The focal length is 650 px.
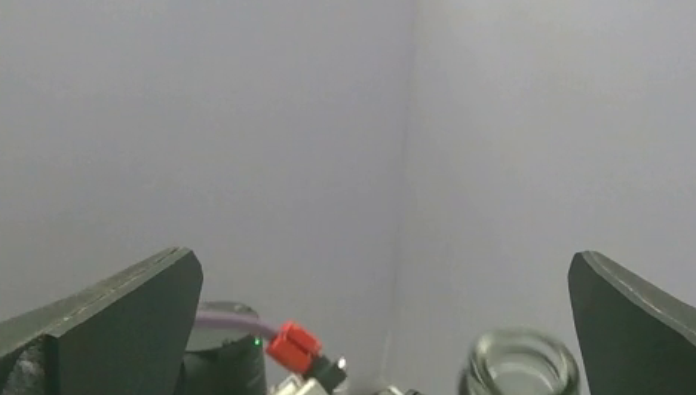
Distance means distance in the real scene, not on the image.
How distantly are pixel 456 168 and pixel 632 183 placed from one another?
299 millimetres

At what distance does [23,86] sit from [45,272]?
0.220 meters

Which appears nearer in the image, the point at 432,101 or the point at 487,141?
the point at 487,141

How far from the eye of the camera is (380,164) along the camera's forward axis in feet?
3.450

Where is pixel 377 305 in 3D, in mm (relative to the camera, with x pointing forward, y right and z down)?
(1137, 54, 188)

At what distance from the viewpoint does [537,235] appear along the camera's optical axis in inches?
33.47

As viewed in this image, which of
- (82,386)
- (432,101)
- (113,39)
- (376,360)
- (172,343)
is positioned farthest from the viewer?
(376,360)

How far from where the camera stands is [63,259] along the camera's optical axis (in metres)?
0.805

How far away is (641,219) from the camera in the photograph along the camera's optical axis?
0.717 m

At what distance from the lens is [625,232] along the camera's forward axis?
0.737m

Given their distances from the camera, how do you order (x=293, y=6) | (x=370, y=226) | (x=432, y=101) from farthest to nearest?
(x=370, y=226)
(x=432, y=101)
(x=293, y=6)

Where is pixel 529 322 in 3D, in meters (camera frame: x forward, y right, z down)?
(0.881, 0.253, 0.174)

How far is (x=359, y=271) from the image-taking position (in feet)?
3.575

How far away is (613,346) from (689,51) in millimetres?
642

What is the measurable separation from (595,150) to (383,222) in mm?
420

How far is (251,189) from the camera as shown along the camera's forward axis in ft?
3.039

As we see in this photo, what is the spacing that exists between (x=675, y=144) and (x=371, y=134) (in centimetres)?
47.7

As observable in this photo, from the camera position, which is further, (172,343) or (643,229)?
(643,229)

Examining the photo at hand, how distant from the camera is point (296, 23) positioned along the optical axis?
894 mm

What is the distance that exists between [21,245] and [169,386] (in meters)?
0.719

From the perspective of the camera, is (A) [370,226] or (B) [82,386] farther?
(A) [370,226]

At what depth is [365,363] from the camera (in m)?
1.159

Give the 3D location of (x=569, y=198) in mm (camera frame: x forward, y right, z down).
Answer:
(799, 282, 1)
